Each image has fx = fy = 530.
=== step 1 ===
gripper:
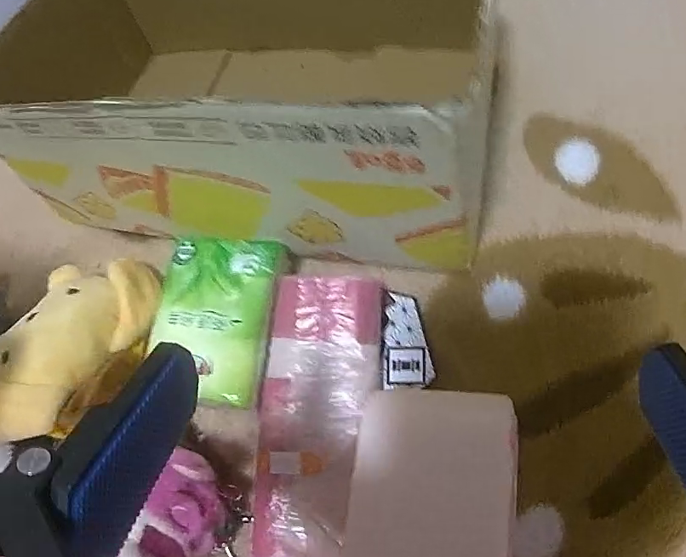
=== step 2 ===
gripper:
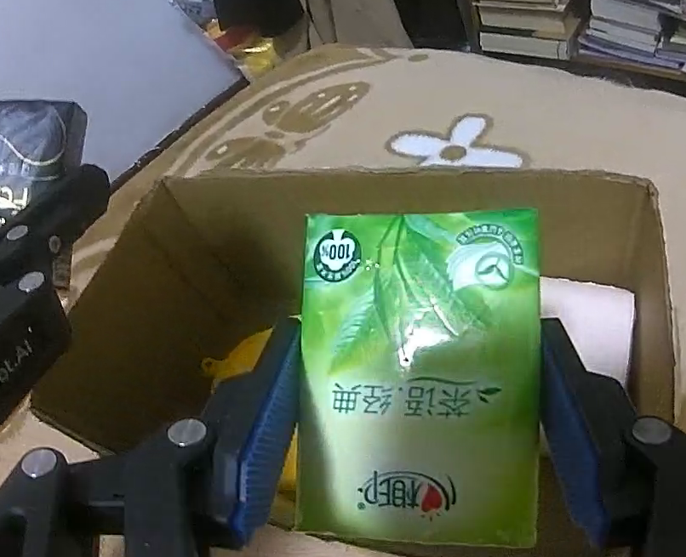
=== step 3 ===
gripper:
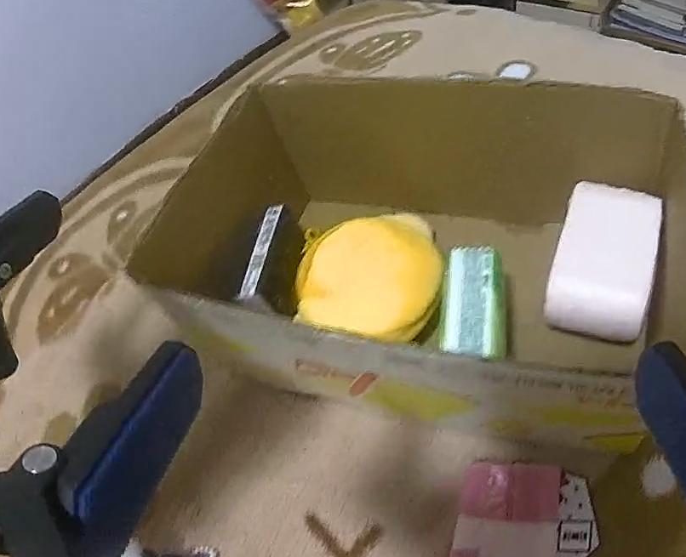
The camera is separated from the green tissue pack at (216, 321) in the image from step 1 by 22.6 centimetres.
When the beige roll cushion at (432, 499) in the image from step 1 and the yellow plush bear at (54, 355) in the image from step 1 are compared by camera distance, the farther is the yellow plush bear.
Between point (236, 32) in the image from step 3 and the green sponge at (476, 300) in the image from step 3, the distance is 126.3 centimetres.
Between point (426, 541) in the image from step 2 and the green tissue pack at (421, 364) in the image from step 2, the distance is 3.8 centimetres.
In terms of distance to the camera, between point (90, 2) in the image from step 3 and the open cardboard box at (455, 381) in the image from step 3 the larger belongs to point (90, 2) in the image from step 3.
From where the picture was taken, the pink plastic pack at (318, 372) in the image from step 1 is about 21.9 centimetres away.
